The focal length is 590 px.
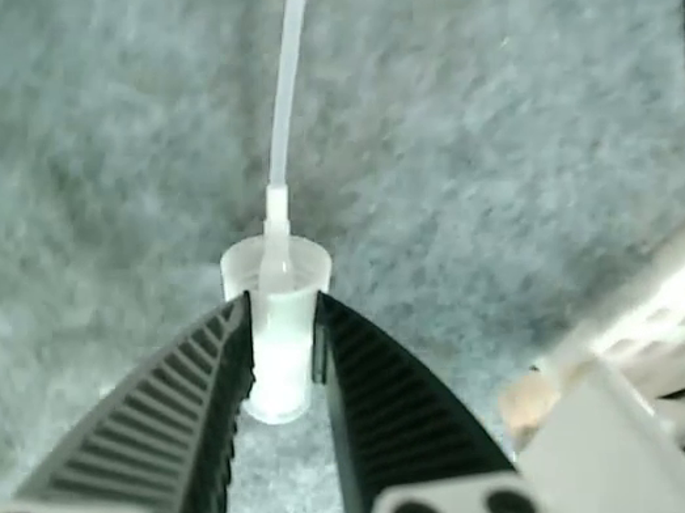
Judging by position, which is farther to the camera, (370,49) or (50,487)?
(370,49)

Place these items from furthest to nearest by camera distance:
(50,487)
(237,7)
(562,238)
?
(562,238)
(237,7)
(50,487)

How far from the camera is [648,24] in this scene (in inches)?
4.81

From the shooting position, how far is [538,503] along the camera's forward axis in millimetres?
76

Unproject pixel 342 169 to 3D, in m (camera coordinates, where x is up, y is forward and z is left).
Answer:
(0.019, 0.126, 0.000)

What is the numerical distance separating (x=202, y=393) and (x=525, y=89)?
0.291 feet

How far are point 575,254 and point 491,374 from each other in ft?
0.132

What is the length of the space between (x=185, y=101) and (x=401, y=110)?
0.044m

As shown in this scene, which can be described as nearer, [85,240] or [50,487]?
[50,487]

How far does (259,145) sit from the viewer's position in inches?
4.77

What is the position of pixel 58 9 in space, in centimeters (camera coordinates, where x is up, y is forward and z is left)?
(4.3, 10.2, 5.0)

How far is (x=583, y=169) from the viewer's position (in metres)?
0.137

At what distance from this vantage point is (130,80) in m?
0.110

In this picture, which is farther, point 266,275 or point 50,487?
point 266,275

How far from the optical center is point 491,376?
16.5 centimetres

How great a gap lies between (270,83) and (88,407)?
9.2 centimetres

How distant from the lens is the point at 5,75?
10.6cm

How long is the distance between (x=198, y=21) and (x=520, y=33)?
63 mm

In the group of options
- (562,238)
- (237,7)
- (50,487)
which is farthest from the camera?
(562,238)

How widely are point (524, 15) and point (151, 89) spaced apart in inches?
2.92

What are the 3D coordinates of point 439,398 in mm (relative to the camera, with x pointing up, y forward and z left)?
(-24, 100, -16)

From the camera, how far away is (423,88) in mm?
121

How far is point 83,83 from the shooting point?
0.358 feet
